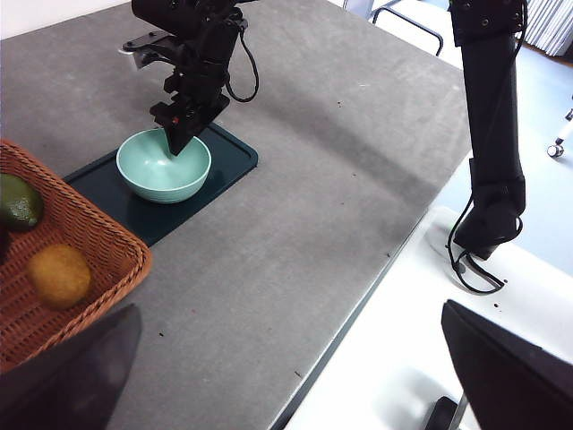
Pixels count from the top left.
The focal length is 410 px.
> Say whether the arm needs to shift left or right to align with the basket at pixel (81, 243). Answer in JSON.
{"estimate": "left"}
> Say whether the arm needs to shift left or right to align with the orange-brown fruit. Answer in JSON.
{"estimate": "left"}
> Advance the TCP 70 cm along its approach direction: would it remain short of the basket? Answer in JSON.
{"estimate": false}
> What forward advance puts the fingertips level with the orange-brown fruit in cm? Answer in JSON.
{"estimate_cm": 26.5}
